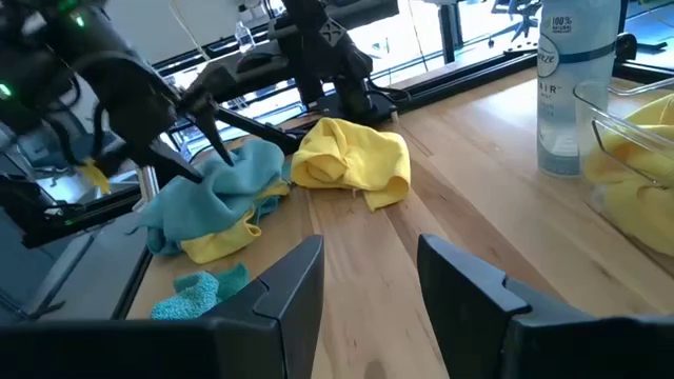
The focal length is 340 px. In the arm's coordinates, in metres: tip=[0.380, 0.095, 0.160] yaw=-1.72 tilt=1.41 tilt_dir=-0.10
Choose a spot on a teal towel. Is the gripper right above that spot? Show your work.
Teal towel: at (193, 211)
Going straight down, the gripper lands: below the picture
Gap right in the picture ~ -0.222 m
Gap up in the picture ~ 0.245 m
Picture right, in the arm's axes = (cos(yaw), sin(yaw)) = (cos(-1.72), sin(-1.72)) = (-0.149, -0.989)
Picture up, in the arm's axes = (-sin(yaw), cos(yaw)) = (0.989, -0.149)
Move = gap right * picture right + gap up * picture up = -0.222 * (-0.149, -0.989) + 0.245 * (0.989, -0.149) = (0.275, 0.183) m
Target = tip + move = (0.380, 0.095) + (0.275, 0.183) = (0.655, 0.278) m
Distance to move = sqrt(0.275**2 + 0.183**2) = 0.330 m
Lined up (within 0.02 m)? 0.330 >= 0.02, so no
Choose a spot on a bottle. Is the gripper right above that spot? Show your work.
Bottle: at (581, 21)
Going straight down, the gripper lands: below the picture
Gap right in the picture ~ 0.192 m
Gap up in the picture ~ 0.224 m
Picture right, in the arm's axes = (cos(yaw), sin(yaw)) = (cos(-1.72), sin(-1.72)) = (-0.149, -0.989)
Picture up, in the arm's axes = (-sin(yaw), cos(yaw)) = (0.989, -0.149)
Move = gap right * picture right + gap up * picture up = 0.192 * (-0.149, -0.989) + 0.224 * (0.989, -0.149) = (0.193, -0.223) m
Target = tip + move = (0.380, 0.095) + (0.193, -0.223) = (0.573, -0.128) m
Distance to move = sqrt(0.193**2 + (-0.223)**2) = 0.295 m
Lined up (within 0.02 m)? 0.295 >= 0.02, so no
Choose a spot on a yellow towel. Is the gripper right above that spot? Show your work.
Yellow towel: at (350, 157)
Going straight down, the gripper lands: below the picture
Gap right in the picture ~ -0.041 m
Gap up in the picture ~ 0.355 m
Picture right, in the arm's axes = (cos(yaw), sin(yaw)) = (cos(-1.72), sin(-1.72)) = (-0.149, -0.989)
Picture up, in the arm's axes = (-sin(yaw), cos(yaw)) = (0.989, -0.149)
Move = gap right * picture right + gap up * picture up = -0.041 * (-0.149, -0.989) + 0.355 * (0.989, -0.149) = (0.357, -0.012) m
Target = tip + move = (0.380, 0.095) + (0.357, -0.012) = (0.737, 0.083) m
Distance to move = sqrt(0.357**2 + (-0.012)**2) = 0.357 m
Lined up (within 0.02 m)? 0.357 >= 0.02, so no
